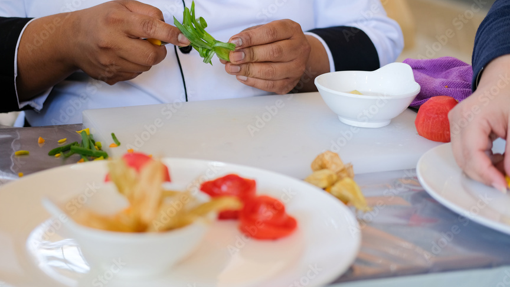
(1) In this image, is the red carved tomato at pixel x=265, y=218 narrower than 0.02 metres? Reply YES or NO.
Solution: NO
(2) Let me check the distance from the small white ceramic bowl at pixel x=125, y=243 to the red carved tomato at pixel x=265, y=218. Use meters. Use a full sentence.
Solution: The small white ceramic bowl at pixel x=125, y=243 and the red carved tomato at pixel x=265, y=218 are 0.122 metres apart.
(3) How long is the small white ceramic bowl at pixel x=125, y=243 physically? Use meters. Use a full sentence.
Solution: Taking its longest dimension, the small white ceramic bowl at pixel x=125, y=243 measures about 0.109 metres.
